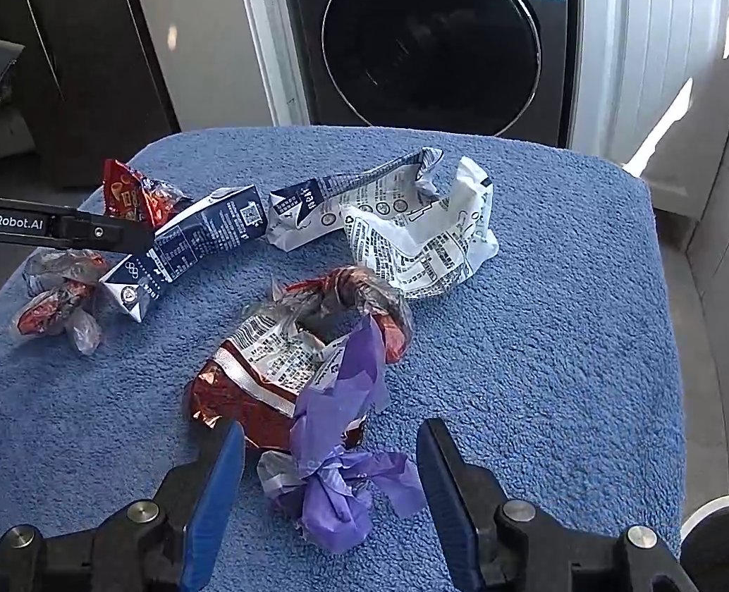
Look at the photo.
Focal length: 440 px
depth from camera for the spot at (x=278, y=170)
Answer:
412 mm
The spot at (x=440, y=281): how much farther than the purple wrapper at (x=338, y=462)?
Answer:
98 mm
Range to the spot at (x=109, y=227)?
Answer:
197 mm
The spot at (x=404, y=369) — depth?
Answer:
237 mm
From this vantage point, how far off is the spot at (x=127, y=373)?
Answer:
248 mm
